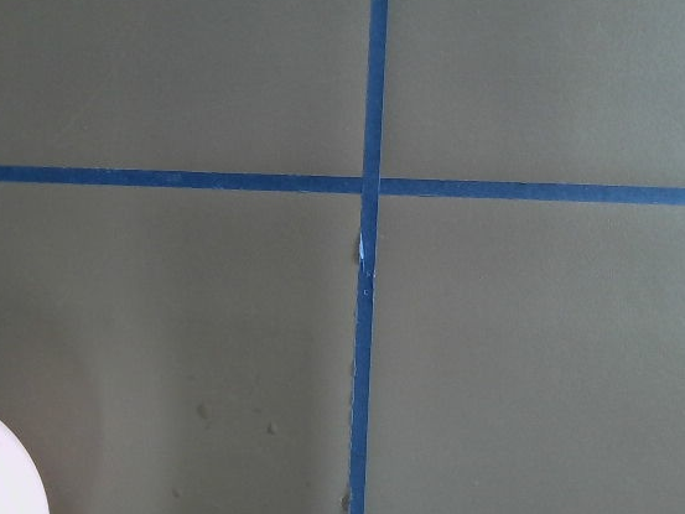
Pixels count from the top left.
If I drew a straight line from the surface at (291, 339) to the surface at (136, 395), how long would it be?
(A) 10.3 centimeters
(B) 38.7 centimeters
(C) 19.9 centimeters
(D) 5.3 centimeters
A

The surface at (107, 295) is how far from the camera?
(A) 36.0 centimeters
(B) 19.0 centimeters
A

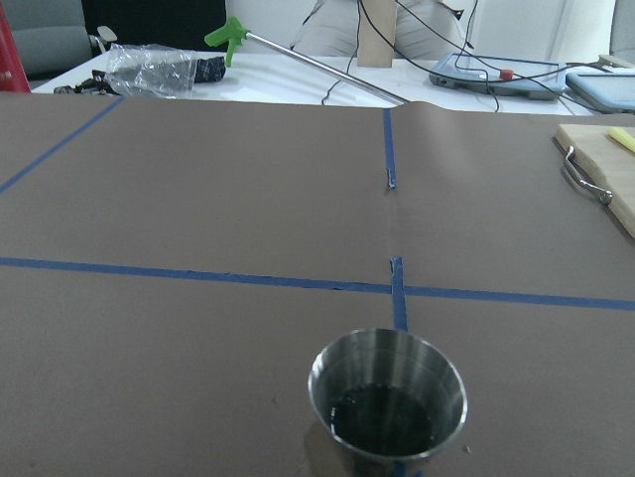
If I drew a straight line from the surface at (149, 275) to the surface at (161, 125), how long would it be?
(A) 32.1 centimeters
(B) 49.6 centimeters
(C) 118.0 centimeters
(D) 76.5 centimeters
A

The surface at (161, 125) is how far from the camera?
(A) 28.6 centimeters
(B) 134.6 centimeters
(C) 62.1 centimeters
C

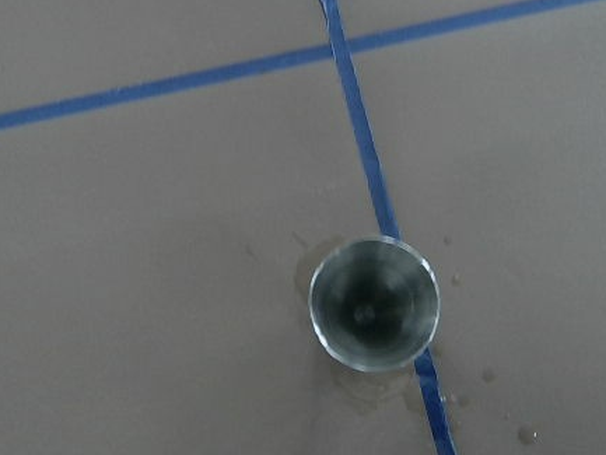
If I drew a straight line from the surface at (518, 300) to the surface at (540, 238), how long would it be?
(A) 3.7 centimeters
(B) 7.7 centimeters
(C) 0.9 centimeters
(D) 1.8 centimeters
A

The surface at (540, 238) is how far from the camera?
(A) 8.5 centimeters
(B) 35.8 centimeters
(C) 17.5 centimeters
B

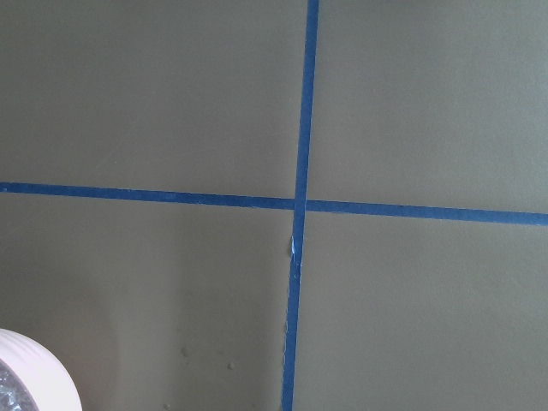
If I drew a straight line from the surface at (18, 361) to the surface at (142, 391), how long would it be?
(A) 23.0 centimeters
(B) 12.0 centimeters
B

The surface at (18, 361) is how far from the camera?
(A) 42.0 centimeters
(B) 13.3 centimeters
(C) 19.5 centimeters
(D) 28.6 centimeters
D

